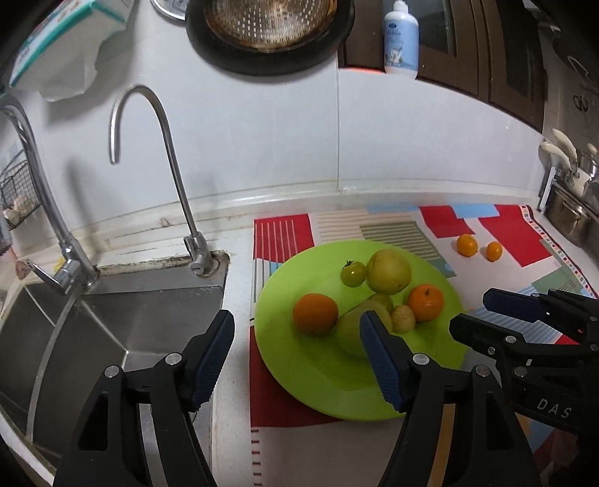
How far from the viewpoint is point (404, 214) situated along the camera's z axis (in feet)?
1.21

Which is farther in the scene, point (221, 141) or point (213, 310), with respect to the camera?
point (221, 141)

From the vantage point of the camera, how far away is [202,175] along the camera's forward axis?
1.088 ft

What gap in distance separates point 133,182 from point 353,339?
40.8 cm

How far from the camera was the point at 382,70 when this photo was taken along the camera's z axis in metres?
0.29

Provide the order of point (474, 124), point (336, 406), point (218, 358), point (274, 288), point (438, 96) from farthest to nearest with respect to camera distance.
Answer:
point (474, 124), point (438, 96), point (274, 288), point (336, 406), point (218, 358)

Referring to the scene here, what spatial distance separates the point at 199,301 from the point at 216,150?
0.733 ft

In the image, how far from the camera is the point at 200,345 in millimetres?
83

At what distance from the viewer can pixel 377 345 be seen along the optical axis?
90 millimetres

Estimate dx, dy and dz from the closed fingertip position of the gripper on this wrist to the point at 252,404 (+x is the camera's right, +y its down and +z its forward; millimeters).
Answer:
(-35, 83, 22)

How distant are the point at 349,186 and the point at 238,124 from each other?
208 millimetres

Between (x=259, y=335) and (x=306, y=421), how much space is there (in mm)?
88

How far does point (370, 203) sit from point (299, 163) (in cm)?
14.1

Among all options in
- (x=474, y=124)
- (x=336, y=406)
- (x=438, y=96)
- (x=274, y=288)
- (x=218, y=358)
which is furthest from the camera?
(x=474, y=124)

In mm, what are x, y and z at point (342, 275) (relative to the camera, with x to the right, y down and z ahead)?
(51, 23, 252)

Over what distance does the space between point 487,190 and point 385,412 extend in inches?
20.82

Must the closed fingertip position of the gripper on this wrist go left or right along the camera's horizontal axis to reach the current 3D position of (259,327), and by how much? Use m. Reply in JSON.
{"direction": "left", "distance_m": 0.035}

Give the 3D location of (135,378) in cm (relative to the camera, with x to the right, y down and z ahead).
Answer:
(-6.2, 4.7, 6.3)

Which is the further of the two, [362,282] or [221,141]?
[221,141]

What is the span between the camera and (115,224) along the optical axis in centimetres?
34.9

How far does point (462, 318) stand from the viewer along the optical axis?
0.368 ft

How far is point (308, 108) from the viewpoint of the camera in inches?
11.29

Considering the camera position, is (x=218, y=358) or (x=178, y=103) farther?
(x=178, y=103)

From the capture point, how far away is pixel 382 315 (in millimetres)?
175

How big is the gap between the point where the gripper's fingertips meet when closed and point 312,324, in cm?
6.9

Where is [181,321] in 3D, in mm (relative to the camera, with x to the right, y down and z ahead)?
(-150, 86, 264)

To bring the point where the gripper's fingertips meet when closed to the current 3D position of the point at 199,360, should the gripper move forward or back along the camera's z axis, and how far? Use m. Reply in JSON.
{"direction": "back", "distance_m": 0.056}
